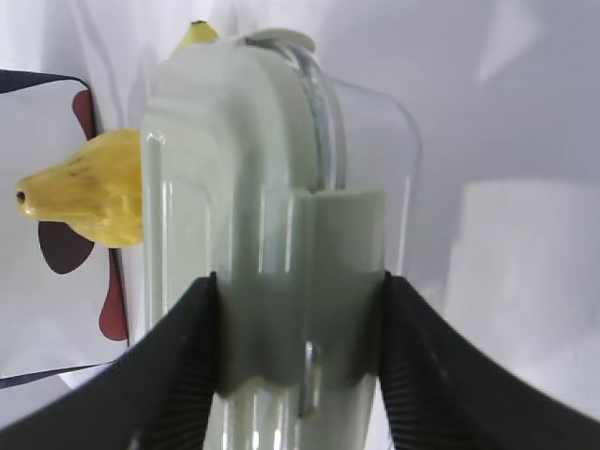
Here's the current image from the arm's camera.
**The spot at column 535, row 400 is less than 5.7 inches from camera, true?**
yep

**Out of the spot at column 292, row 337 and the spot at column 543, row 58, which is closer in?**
the spot at column 292, row 337

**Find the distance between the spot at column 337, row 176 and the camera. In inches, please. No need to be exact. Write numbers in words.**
four inches

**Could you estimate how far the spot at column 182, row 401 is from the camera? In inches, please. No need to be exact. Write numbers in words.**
three inches

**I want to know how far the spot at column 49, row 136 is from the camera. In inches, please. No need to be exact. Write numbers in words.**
thirteen inches

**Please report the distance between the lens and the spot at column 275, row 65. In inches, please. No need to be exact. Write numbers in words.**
four inches

